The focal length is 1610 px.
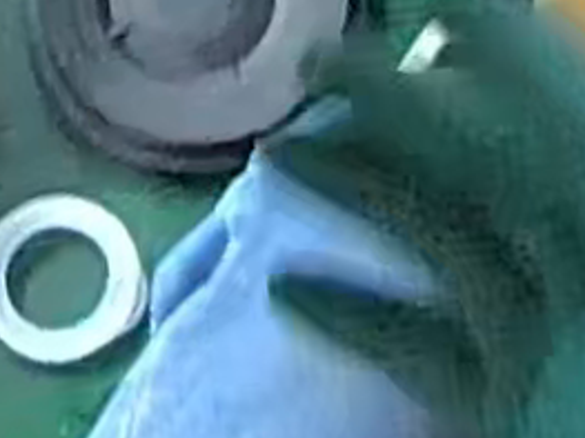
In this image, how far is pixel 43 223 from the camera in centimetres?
57.5

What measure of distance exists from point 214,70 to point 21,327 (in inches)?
4.55

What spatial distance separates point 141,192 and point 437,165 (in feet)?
0.78

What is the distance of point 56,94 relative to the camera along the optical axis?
1.882 feet

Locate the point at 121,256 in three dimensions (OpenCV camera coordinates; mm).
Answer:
(-61, 14, 574)

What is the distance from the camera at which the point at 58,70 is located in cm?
57.4

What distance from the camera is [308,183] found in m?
0.38

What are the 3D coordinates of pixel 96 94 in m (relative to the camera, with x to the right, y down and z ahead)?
(-0.070, -0.045, 0.573)

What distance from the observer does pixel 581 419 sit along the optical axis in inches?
13.37

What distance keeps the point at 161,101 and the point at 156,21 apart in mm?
29

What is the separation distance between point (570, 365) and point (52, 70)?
286 mm

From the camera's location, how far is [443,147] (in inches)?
13.77

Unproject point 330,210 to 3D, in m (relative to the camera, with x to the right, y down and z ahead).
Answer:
(0.009, -0.002, 0.383)

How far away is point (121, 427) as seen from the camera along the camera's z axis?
1.658ft

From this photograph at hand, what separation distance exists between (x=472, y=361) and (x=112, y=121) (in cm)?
24.1

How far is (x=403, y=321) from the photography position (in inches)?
14.93

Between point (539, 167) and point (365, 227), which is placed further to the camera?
point (365, 227)

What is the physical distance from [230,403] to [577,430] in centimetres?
16.2

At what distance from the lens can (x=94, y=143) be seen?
0.57 m
